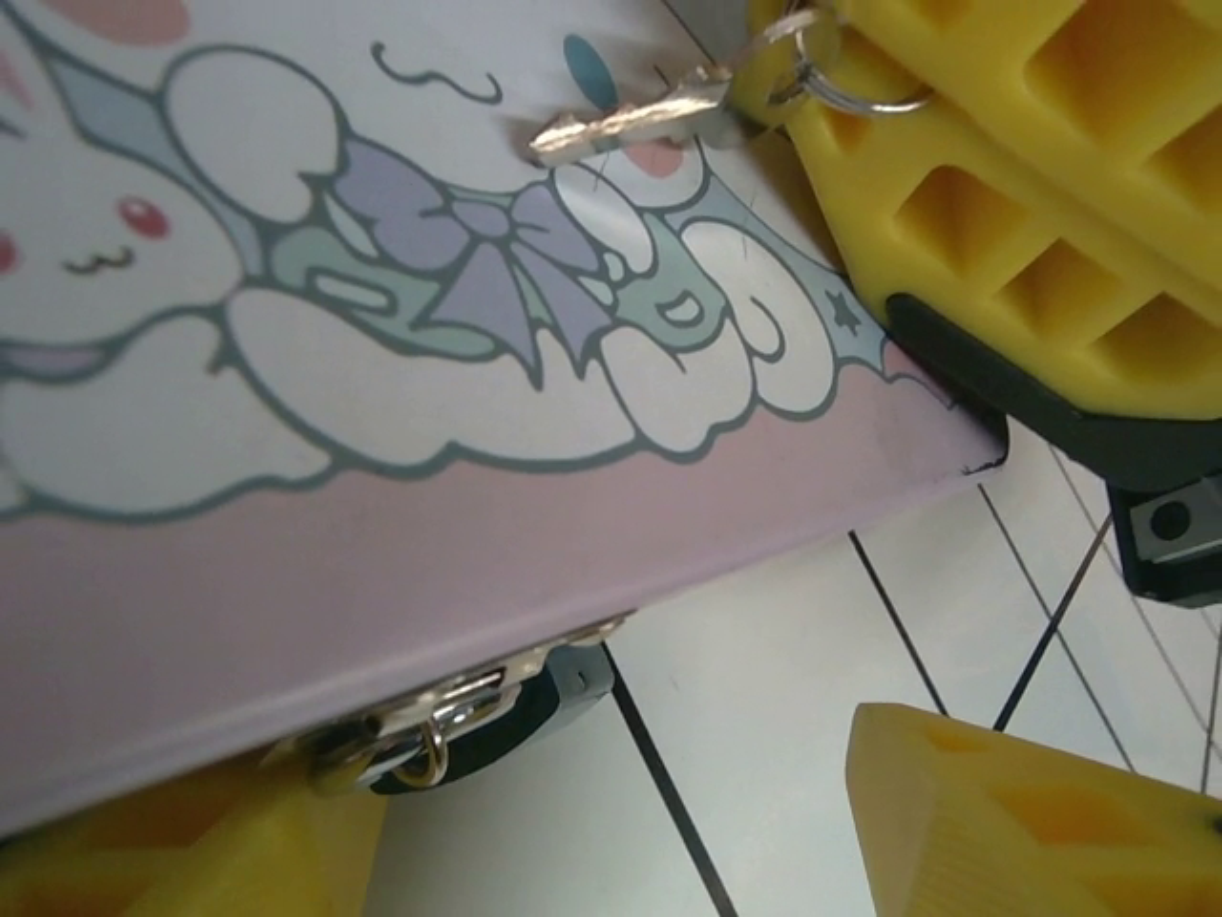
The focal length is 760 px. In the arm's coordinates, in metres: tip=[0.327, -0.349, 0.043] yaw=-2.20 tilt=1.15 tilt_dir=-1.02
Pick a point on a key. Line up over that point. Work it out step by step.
Key: at (631, 117)
Going straight down, the gripper lands at: (478, 772)
Error right in the image ≈ -0.037 m (as if seen from straight overhead; perspective puts the point's pixel right of the landing spot)
Error up in the image ≈ 0.039 m
Image right, in the arm's axes = (cos(yaw), sin(yaw)) = (cos(-2.20), sin(-2.20)) = (-0.589, -0.808)
Image up, in the arm's axes = (-sin(yaw), cos(yaw)) = (0.808, -0.589)
Move = error right · image right + error up · image up = -0.037 · (-0.589, -0.808) + 0.039 · (0.808, -0.589) = (0.053, 0.007) m
Goal = tip + move = (0.327, -0.349) + (0.053, 0.007) = (0.380, -0.342) m
Length of the move = √(0.053² + 0.007²) = 0.053 m
Lined up before moving (within 0.02 m)? 0.053 ≥ 0.02, so no
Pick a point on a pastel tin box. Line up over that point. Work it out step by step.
Pastel tin box: at (384, 554)
Going straight down, the gripper lands at: (478, 772)
Error right in the image ≈ -0.048 m
Error up in the image ≈ -0.003 m
Image right, in the arm's axes = (cos(yaw), sin(yaw)) = (cos(-2.20), sin(-2.20)) = (-0.589, -0.808)
Image up, in the arm's axes = (-sin(yaw), cos(yaw)) = (0.808, -0.589)
Move = error right · image right + error up · image up = -0.048 · (-0.589, -0.808) + (-0.003) · (0.808, -0.589) = (0.026, 0.041) m
Goal = tip + move = (0.327, -0.349) + (0.026, 0.041) = (0.353, -0.308) m
Length of the move = √(0.026² + 0.041²) = 0.049 m
Lined up before moving (within 0.02 m)? 0.049 ≥ 0.02, so no
